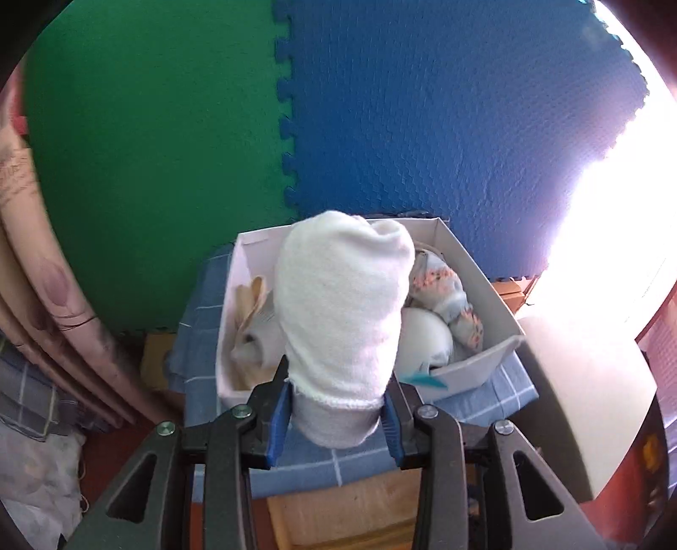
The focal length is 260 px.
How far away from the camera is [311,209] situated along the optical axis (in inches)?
20.04

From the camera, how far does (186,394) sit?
0.27 m

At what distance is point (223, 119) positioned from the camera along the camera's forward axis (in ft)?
1.12

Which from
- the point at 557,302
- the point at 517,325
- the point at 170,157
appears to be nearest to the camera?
the point at 517,325

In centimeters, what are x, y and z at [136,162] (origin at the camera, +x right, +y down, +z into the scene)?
(-37.4, -24.2, 33.9)

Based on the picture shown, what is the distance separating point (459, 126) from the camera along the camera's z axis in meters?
0.40

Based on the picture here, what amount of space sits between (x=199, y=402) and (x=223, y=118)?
1.421 ft

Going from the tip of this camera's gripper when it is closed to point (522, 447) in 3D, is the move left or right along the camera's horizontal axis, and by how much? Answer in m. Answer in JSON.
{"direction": "right", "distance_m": 0.055}

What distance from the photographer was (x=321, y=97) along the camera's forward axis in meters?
0.34

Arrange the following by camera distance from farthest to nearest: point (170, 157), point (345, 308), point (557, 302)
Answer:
point (557, 302) > point (170, 157) > point (345, 308)

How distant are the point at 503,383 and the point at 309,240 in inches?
13.35

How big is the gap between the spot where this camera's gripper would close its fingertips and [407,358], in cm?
11.6

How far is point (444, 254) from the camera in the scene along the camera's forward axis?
35.3 centimetres

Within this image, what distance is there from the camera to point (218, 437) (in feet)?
0.20

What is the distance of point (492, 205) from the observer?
0.56 m

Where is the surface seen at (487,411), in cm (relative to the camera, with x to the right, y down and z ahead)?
(18.9, 14.9, 25.5)

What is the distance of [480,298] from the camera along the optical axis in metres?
0.28

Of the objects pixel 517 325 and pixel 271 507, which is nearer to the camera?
pixel 517 325

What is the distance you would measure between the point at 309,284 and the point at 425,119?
48.0 centimetres

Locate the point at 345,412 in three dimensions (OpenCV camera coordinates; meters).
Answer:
(0.004, 0.043, 0.085)

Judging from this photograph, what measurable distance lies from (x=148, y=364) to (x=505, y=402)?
0.79 m

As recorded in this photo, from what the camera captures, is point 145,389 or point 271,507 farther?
point 145,389

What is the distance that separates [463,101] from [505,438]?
1.787ft

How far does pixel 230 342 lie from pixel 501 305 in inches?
11.01

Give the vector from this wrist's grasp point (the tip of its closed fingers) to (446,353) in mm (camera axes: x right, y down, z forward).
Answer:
(107, 25, 96)

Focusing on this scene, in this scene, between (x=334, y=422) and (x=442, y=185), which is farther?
(x=442, y=185)

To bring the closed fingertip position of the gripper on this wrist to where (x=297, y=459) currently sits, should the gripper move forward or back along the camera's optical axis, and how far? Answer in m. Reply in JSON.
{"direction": "forward", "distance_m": 0.095}
